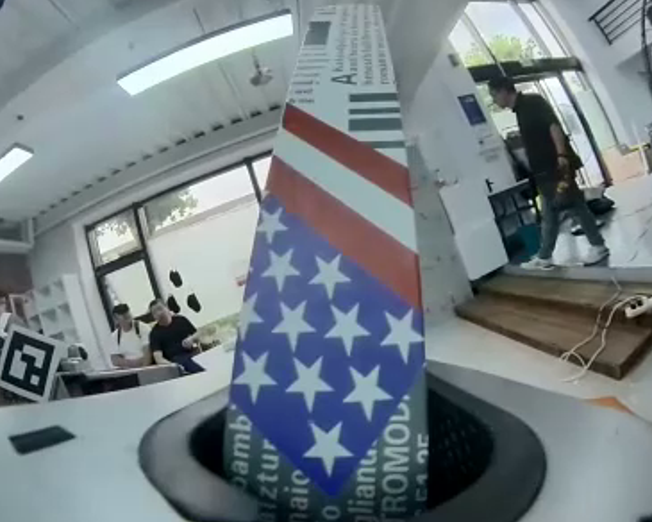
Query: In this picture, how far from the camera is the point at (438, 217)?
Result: 268.8 cm
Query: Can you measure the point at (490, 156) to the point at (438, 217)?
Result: 148.5 cm
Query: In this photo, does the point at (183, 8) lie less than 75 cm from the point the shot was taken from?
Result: no
